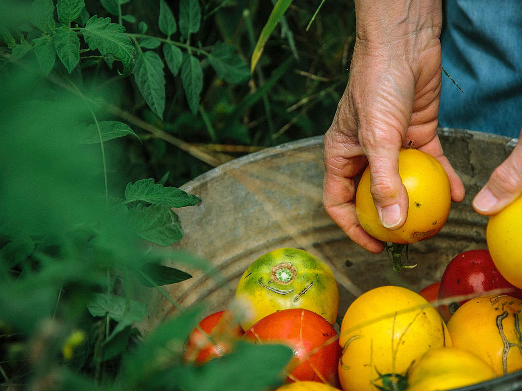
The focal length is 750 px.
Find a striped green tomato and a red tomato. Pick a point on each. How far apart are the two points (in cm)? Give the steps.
Striped green tomato: pixel (287, 286), depth ≈ 58.1 cm
Red tomato: pixel (303, 343), depth ≈ 51.4 cm
Gap in the image plane ≈ 3.1 cm
Depth gap = 58.1 - 51.4 = 6.7 cm
Total distance = sqrt(gap in the image plane^2 + depth gap^2) = sqrt(3.1^2 + 6.7^2) = 7.4 cm
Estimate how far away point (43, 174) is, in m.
0.367
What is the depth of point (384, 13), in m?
0.580
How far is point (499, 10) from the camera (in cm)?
68.2
